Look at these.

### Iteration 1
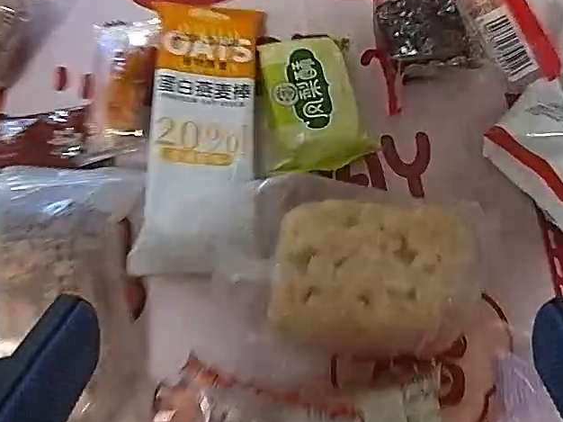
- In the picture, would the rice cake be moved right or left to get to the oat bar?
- left
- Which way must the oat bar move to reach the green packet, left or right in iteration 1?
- right

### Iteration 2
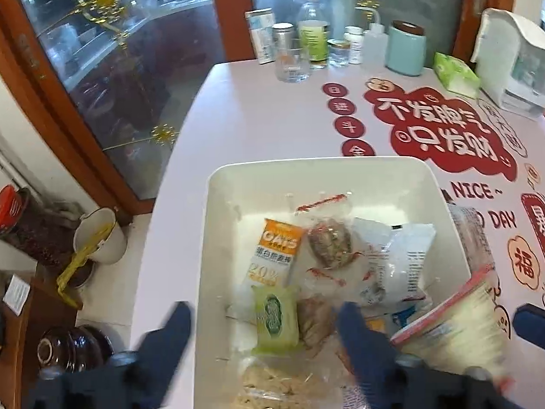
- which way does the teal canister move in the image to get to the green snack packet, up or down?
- down
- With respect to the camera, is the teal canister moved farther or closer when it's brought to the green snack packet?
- closer
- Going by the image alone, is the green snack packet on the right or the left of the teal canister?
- left
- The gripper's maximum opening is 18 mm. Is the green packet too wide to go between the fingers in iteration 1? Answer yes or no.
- yes
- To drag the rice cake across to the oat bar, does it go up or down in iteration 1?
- up
